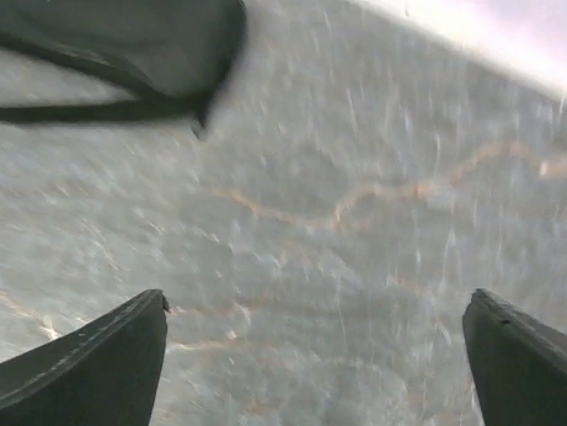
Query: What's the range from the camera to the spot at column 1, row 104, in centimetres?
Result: Around 34.0 centimetres.
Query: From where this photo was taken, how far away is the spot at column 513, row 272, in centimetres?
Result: Its depth is about 33.9 centimetres.
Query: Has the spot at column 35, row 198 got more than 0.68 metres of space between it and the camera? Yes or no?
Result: No
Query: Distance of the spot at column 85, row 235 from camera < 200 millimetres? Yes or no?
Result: No
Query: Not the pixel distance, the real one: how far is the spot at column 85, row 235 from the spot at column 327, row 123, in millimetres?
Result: Estimated: 168 millimetres.
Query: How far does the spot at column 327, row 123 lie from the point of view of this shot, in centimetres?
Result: Approximately 36.1 centimetres.
